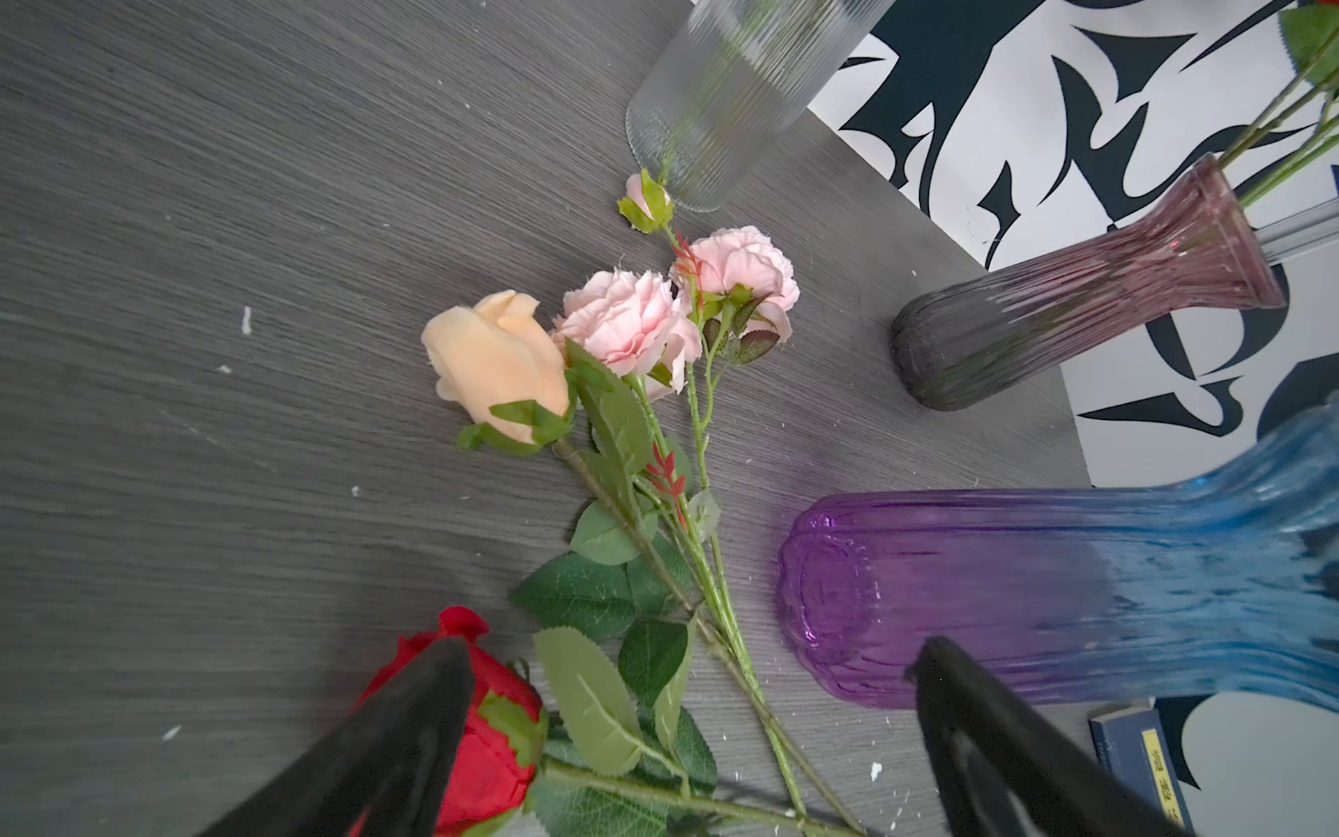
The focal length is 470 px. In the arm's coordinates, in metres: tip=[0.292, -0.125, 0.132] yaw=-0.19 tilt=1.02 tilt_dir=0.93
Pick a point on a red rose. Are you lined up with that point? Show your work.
Red rose: pixel (492, 740)
Going straight down, the gripper lands at: (544, 652)
Gap right in the picture ≈ -0.014 m
Gap up in the picture ≈ -0.022 m
Picture right, in the arm's axes = (cos(yaw), sin(yaw)) = (cos(-0.19), sin(-0.19)) = (0.982, -0.189)
Picture up, in the arm's axes = (-sin(yaw), cos(yaw)) = (0.189, 0.982)
Move = gap right · picture right + gap up · picture up = -0.014 · (0.982, -0.189) + (-0.022) · (0.189, 0.982) = (-0.018, -0.019) m
Target = tip + move = (0.292, -0.125) + (-0.018, -0.019) = (0.274, -0.144) m
Length of the move = √((-0.018)² + (-0.019)²) = 0.026 m
Lined up (within 0.02 m)? 0.026 ≥ 0.02, so no
